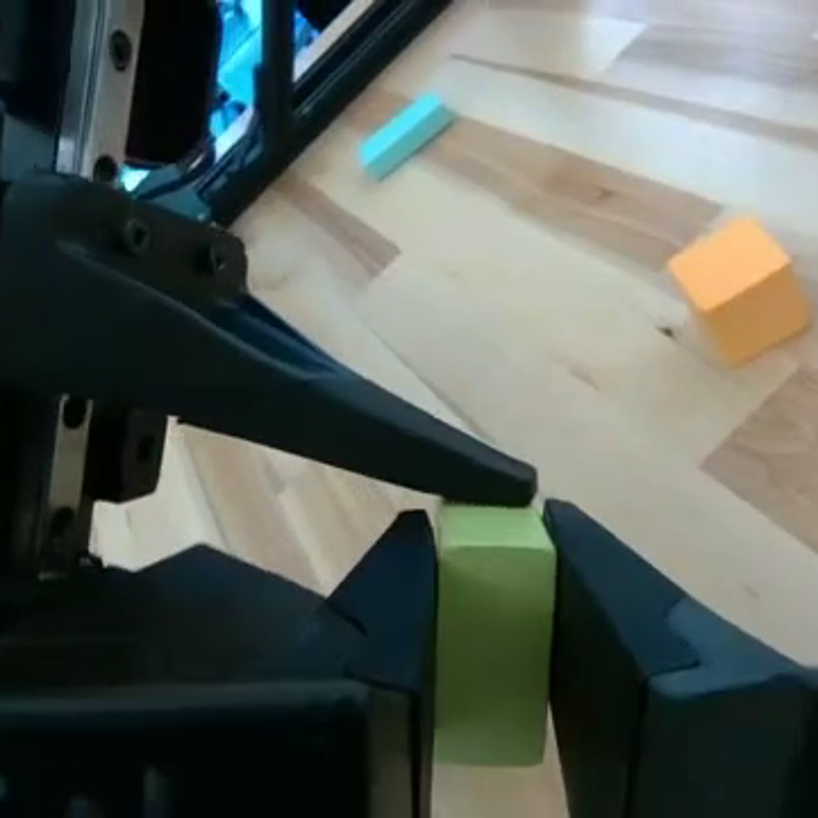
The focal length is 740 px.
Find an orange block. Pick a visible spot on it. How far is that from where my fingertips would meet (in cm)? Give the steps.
Where the fingertips would meet: at (473, 544), depth ≈ 11.0 cm
Orange block: at (732, 273), depth ≈ 23.2 cm
Forward = object depth − fingertip depth = 23.2 − 11.0 = 12.2 cm
Right of the fingertips ≈ 9.3 cm
Down from the fingertips ≈ -6.4 cm
Straight-line distance = √(forward² + right² + down²) = √(12.2² + 9.3² + (-6.4)²) = 16.6 cm
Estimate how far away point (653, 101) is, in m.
0.355
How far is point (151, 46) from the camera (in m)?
0.134
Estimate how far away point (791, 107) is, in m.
0.300
